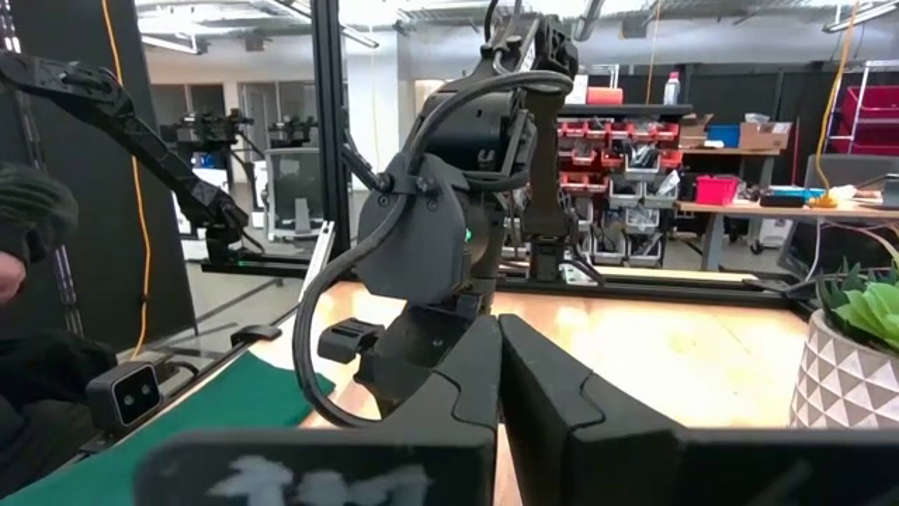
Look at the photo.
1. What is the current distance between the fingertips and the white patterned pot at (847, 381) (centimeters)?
31.3
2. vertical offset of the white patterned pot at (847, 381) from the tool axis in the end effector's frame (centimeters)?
down: 12.4
